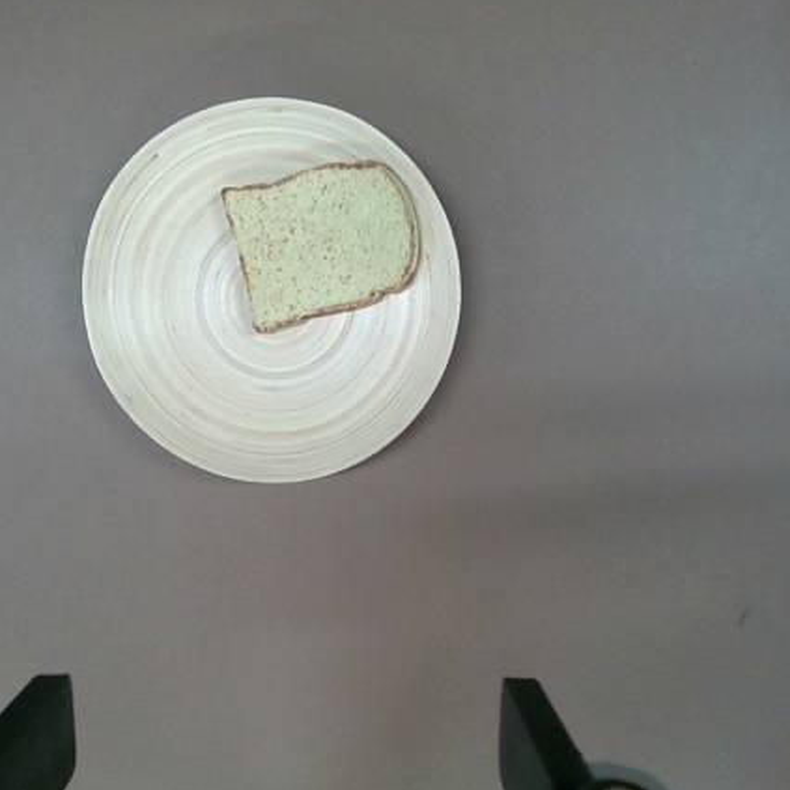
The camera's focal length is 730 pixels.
0.21m: is the plate @ (296, 402) wider than that?
=> yep
I'm curious how wide the bread @ (324, 234) is. I need it in meters.
=> 0.142
What is the distance between the camera and the plate @ (296, 402)? I need it in meters.
=> 0.611
Tell me the distance from the camera to the bread @ (324, 234). I need it in meters.
=> 0.569
How long would a straight line from the plate @ (296, 402) to the bread @ (324, 234) be? I need it in meters.
=> 0.138
